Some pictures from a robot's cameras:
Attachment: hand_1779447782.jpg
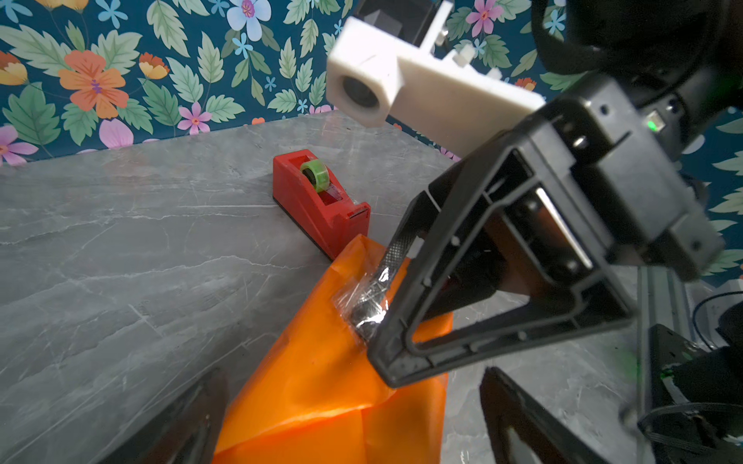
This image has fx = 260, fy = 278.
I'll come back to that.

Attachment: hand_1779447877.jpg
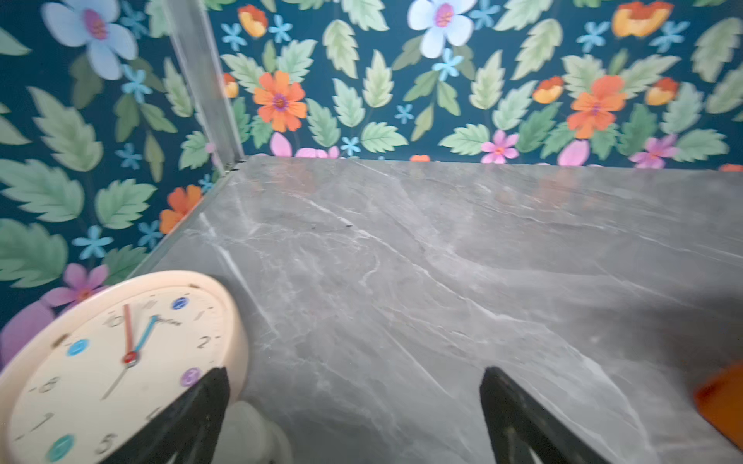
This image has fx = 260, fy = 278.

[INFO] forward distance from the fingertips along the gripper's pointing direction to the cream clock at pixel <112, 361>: 53 mm
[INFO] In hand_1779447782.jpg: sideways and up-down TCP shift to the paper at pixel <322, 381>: Left by 16 mm, then down by 17 mm
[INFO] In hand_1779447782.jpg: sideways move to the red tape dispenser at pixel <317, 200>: Left by 52 mm
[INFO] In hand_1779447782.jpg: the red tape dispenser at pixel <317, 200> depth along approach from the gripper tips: 243 mm
